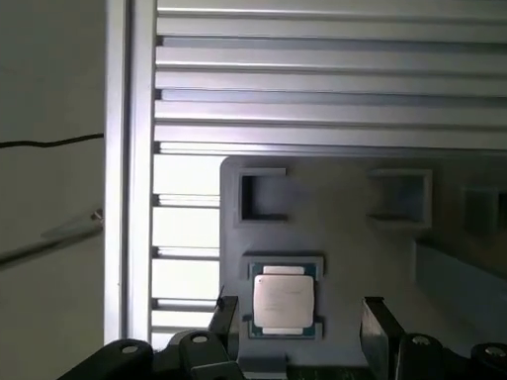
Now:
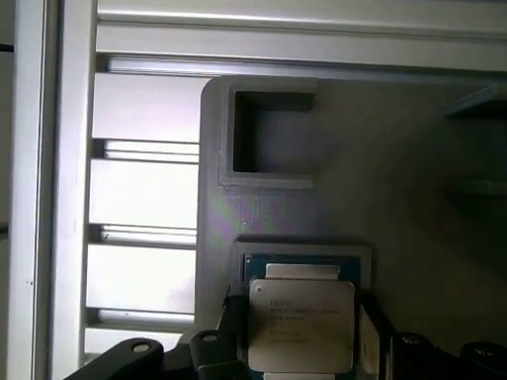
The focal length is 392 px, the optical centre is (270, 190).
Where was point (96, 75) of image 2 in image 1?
[154, 155]
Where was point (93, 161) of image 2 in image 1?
[154, 208]
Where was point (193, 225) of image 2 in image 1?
[217, 245]
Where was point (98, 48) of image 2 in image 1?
[155, 139]
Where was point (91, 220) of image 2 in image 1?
[153, 244]
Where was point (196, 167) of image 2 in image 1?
[218, 211]
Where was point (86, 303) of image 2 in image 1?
[152, 295]
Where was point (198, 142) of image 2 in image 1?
[219, 196]
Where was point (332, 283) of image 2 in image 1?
[301, 276]
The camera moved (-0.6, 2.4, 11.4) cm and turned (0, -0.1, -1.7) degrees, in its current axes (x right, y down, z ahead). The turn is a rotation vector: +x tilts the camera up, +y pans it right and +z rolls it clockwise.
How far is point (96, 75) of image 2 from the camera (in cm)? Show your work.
Match in image 1: (154, 155)
Lens distortion: small
With the camera's turn undone = (154, 155) rotated by (0, 0.1, 1.7) degrees = (156, 152)
Parallax in y = 152 − 75 = 77 px
Pixels from centre = 152 − 190 = -38 px
Depth = (focal length × move down − pixels from centre × move ahead) / parallax = (392 × 2.4 − (-38) × 11.4) / 77 = (940.8 − (-433.2)) / 77 = 1374 / 77 = 17.8 cm
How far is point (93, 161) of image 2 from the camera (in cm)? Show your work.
Match in image 1: (154, 208)
Lens distortion: small
With the camera's turn undone = (154, 208) rotated by (0, 0.1, 1.7) degrees = (154, 205)
Parallax in x = 154 − 93 = 61 px
Pixels from centre = 154 − 270 = -116 px
Depth = (focal length × move right − pixels from centre × move ahead) / parallax = (392 × (-0.6) − (-116) × 11.4) / 61 = (-235.2 − (-1322.4)) / 61 = 1087.2 / 61 = 17.8 cm
